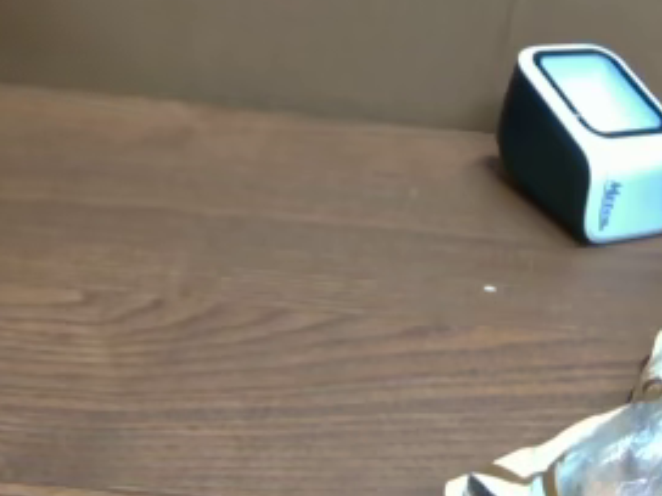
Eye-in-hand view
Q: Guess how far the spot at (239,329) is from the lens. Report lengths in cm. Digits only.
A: 38.5
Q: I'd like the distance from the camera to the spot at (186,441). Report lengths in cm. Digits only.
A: 32.2
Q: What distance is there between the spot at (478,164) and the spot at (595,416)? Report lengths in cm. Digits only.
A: 28.0
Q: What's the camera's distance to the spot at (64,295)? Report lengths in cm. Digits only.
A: 38.8
